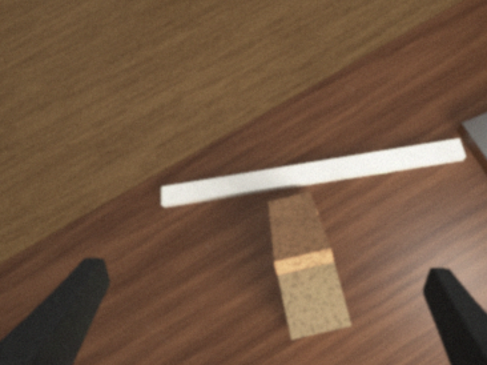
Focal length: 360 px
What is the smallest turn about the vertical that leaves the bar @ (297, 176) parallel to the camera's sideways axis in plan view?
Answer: 5 degrees
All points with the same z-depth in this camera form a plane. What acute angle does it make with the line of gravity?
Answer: 67 degrees
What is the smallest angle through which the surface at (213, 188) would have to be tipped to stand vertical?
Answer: 89 degrees
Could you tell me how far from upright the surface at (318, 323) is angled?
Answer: 90 degrees
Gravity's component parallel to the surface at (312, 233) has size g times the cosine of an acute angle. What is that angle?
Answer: 43 degrees
